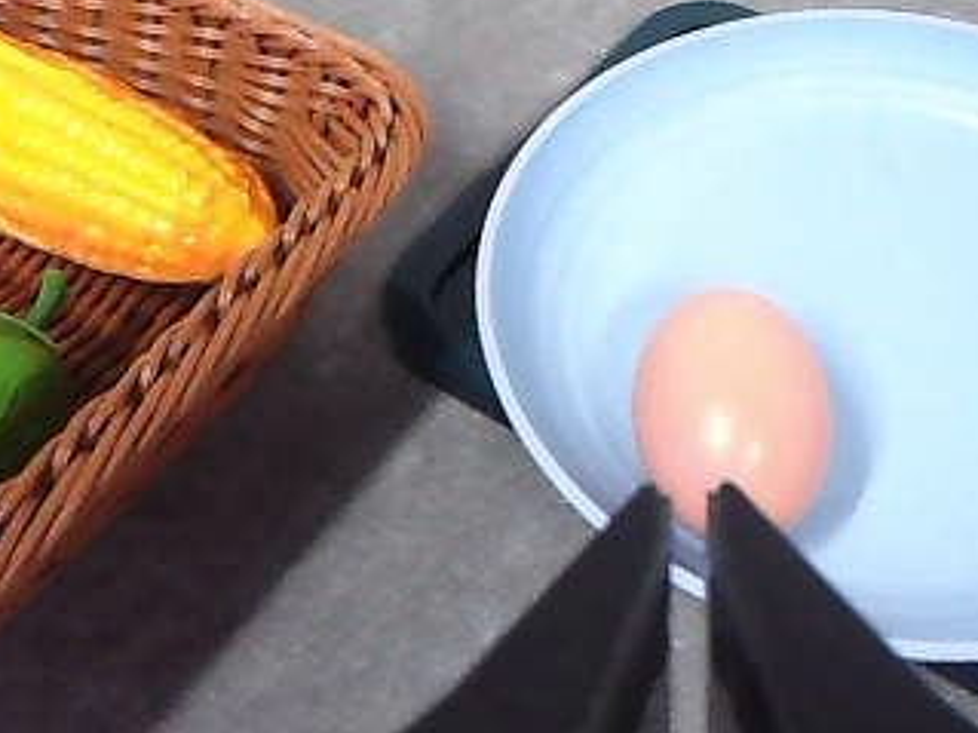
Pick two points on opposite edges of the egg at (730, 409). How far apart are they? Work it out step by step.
Actual size ≈ 4.1 cm
Edge pixels: (635, 413), (828, 406)
Size in the image = √((828 − 635)² + (413 − 406)²) = 193 px
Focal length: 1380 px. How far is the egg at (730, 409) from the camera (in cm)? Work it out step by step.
Distance from the camera = focal length × actual size ÷ size in the image = 1380 × 4.1 ÷ 193 = 29.3 cm
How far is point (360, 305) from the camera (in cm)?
36.0
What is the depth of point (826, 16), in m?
0.395
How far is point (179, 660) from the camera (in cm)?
29.3
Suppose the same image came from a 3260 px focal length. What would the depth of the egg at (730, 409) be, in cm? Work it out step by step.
Distance from the camera = focal length × actual size ÷ size in the image = 3260 × 4.1 ÷ 193 = 69.3 cm
